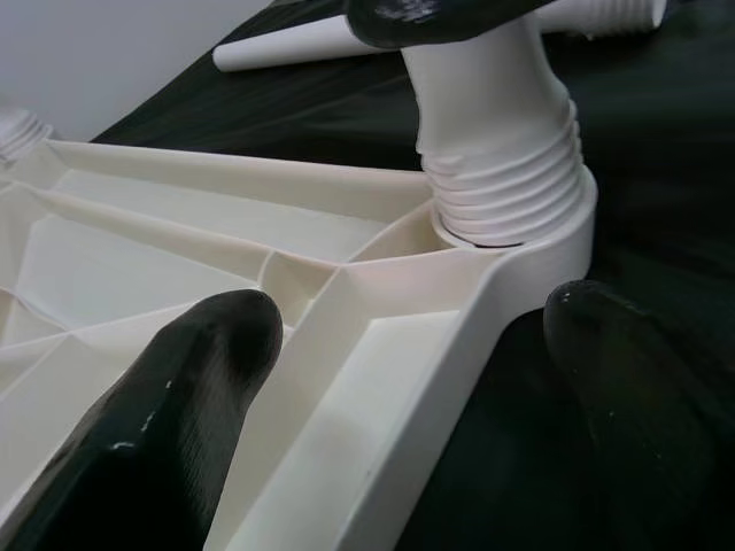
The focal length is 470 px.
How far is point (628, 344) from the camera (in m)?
0.07
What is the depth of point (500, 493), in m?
0.13
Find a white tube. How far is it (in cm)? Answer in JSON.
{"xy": [498, 140], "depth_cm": 13.4}
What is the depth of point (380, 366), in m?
0.16
